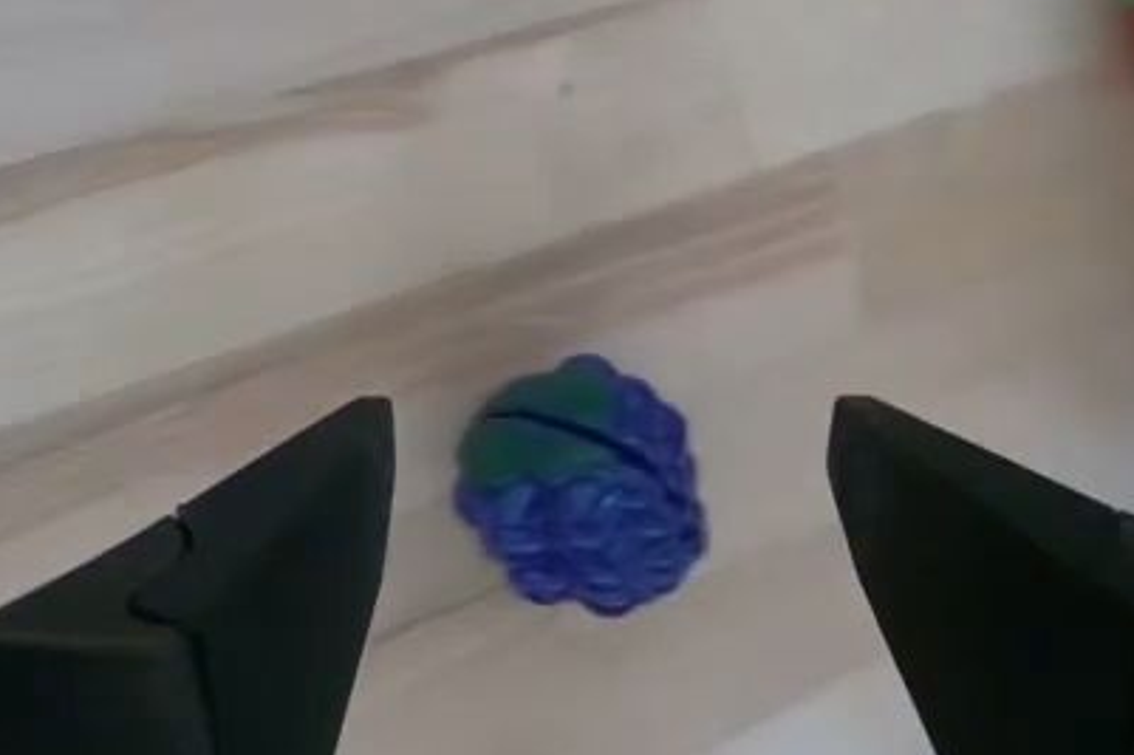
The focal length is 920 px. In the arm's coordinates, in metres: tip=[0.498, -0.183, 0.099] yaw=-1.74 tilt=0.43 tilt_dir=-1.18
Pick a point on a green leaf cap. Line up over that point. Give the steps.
Green leaf cap: at (521, 428)
Spot straight below the gripper: (421, 321)
Error right in the image ≈ 0.014 m
Error up in the image ≈ -0.019 m
Image right, in the arm's axes = (cos(yaw), sin(yaw)) = (cos(-1.74), sin(-1.74)) = (-0.168, -0.986)
Image up, in the arm's axes = (-sin(yaw), cos(yaw)) = (0.986, -0.168)
Move = error right × image right + error up × image up = 0.014 × (-0.168, -0.986) + (-0.019) × (0.986, -0.168) = (-0.021, -0.011) m
New position = tip + move = (0.498, -0.183) + (-0.021, -0.011) = (0.477, -0.194) m
Length of the move = √((-0.021)² + (-0.011)²) = 0.024 m
Lined up to begin with (within 0.02 m)? 0.024 ≥ 0.02, so no
